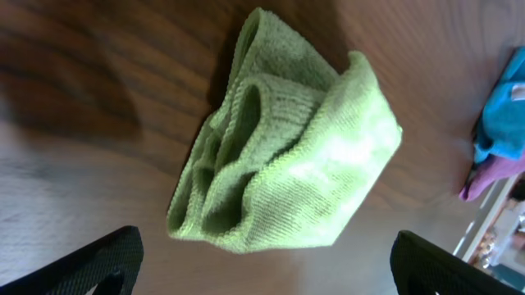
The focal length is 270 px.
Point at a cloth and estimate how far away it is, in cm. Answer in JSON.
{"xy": [298, 142], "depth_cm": 12.1}
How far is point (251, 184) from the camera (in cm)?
11.9
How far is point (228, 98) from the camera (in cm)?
11.4
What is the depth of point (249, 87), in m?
0.105
